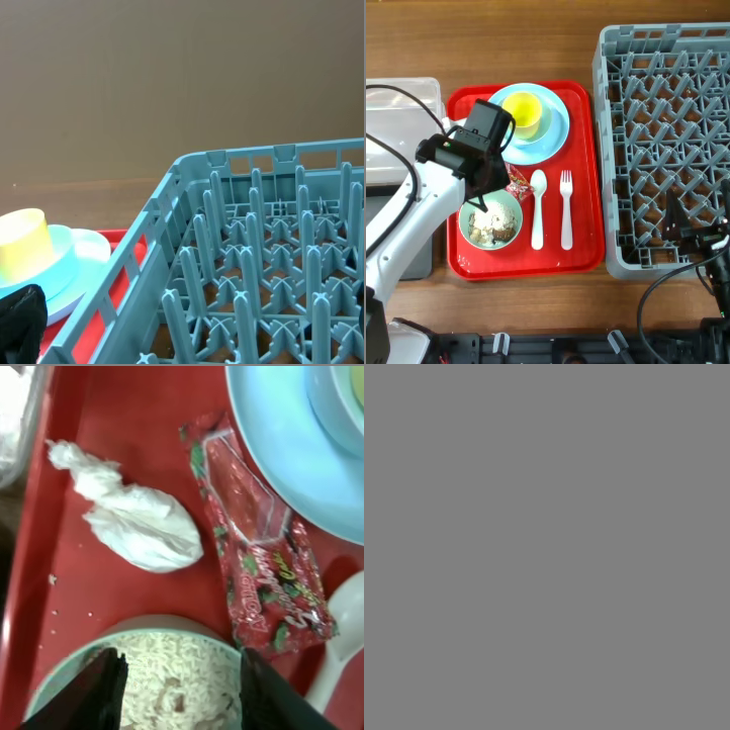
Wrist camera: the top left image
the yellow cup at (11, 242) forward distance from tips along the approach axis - 21.0 cm.
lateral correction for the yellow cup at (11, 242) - Left.
